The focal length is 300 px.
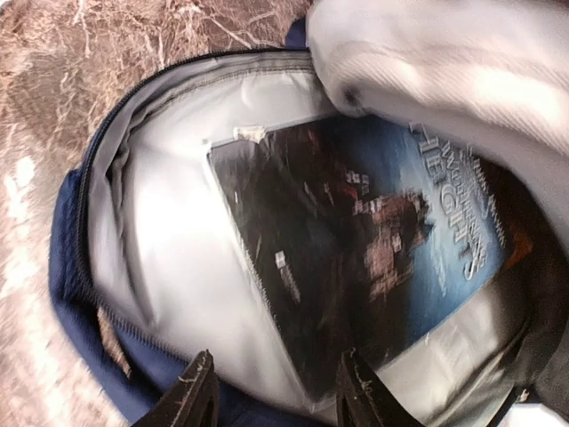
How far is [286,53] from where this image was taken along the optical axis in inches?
7.35

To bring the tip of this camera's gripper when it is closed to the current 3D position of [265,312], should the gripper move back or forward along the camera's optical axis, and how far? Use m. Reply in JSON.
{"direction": "forward", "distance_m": 0.050}

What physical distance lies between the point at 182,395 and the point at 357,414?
48mm

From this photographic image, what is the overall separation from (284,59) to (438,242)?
0.161 m

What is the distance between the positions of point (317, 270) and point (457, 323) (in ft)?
0.497

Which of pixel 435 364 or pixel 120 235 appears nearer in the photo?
pixel 120 235

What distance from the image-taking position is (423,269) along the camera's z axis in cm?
17.1

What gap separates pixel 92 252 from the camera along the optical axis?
0.107 m

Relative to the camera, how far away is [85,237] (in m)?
0.105

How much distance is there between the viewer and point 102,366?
0.337ft

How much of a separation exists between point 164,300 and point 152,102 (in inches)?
4.07

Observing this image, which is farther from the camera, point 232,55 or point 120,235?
point 232,55

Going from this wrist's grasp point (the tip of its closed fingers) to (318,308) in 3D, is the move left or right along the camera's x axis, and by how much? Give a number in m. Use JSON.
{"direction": "right", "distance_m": 0.021}

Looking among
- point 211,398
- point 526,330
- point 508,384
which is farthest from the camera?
point 526,330

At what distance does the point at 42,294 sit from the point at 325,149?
7.47 inches

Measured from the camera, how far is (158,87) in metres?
0.138

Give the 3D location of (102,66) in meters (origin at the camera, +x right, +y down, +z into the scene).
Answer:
(-0.123, -0.104, 0.174)

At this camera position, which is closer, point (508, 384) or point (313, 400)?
point (313, 400)

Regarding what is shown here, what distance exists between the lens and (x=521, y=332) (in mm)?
218

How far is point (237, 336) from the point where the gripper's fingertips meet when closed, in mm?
60

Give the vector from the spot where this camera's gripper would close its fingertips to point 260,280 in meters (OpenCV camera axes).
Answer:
(-0.008, -0.020, 0.050)

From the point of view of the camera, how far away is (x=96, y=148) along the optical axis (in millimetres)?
106

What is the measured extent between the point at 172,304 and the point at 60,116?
143 millimetres

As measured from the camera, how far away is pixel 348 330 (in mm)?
149

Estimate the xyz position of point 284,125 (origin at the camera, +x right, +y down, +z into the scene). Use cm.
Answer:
(0.4, -4.9, 16.5)

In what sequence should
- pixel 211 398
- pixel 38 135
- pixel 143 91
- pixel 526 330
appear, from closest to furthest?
pixel 211 398 < pixel 143 91 < pixel 38 135 < pixel 526 330

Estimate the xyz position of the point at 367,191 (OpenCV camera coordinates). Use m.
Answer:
(0.052, -0.013, 0.168)
